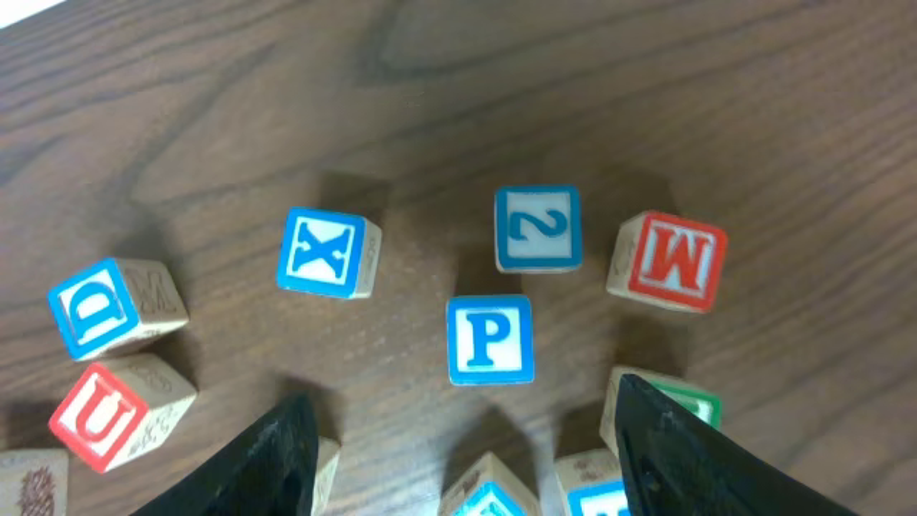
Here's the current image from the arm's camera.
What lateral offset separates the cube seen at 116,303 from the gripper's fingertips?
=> left: 12.9 centimeters
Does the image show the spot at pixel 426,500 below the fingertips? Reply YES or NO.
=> YES
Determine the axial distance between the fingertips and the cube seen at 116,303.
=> approximately 8.0 centimeters
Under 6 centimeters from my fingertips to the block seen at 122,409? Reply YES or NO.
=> NO
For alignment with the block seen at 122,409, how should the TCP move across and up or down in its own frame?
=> left: 12.4 centimeters and down: 5.3 centimeters
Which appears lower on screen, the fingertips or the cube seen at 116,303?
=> the fingertips
